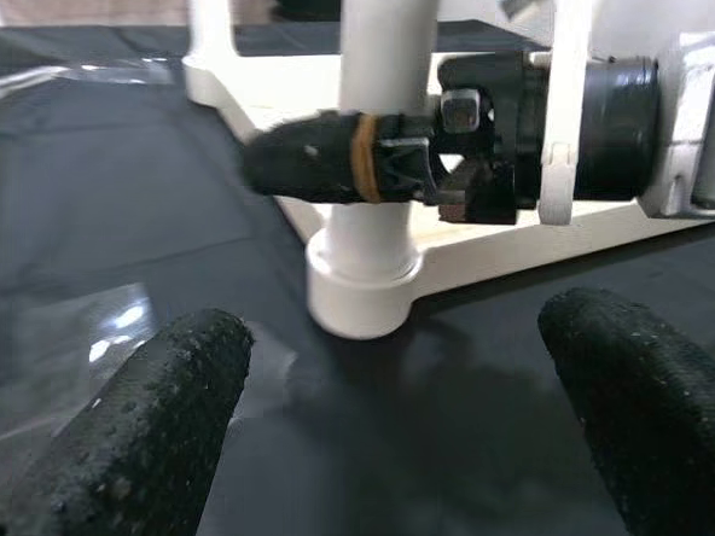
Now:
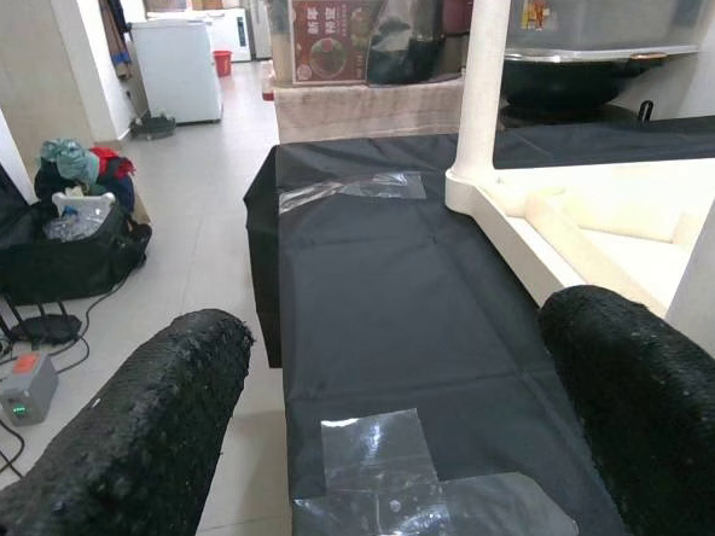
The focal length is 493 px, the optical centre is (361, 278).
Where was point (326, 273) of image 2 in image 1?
[41, 163]
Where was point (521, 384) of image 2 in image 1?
[247, 247]
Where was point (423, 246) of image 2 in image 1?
[161, 133]
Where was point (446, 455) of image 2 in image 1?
[163, 317]
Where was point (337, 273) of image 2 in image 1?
[55, 163]
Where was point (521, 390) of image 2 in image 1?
[246, 252]
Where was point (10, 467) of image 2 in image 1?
out of view
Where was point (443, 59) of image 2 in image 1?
out of view
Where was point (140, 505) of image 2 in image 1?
on the gripper
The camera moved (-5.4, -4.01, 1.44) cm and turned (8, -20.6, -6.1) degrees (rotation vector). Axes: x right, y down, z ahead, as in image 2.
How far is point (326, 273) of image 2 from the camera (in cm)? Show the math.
Match in image 1: (41, 163)
Lens distortion: small
With the camera's turn undone = (41, 163) rotated by (-8, 20.6, 6.1) degrees = (265, 226)
Disparity in x = 265 - 326 = -61 px
Pixels from centre = 265 - 361 = -96 px
Depth = (focal length · move right - pixels from centre · move ahead) / disparity = (493 · (-5.4) - (-96) · 1.44) / (-61) = (-2662.2 - (-138.24)) / (-61) = -2523.96 / (-61) = 41.4 cm
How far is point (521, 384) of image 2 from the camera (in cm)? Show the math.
Match in image 1: (247, 247)
Lens distortion: small
With the camera's turn undone = (247, 247) rotated by (-8, 20.6, 6.1) degrees = (427, 314)
Disparity in x = 427 - 521 = -94 px
Pixels from centre = 427 - 361 = 66 px
Depth = (focal length · move right - pixels from centre · move ahead) / disparity = (493 · (-5.4) - 66 · 1.44) / (-94) = (-2662.2 - 95.04) / (-94) = -2757.24 / (-94) = 29.3 cm
